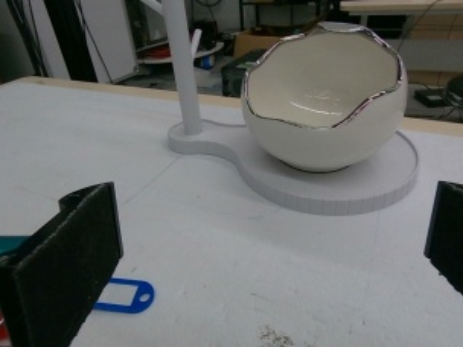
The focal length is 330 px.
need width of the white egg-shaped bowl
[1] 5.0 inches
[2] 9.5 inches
1
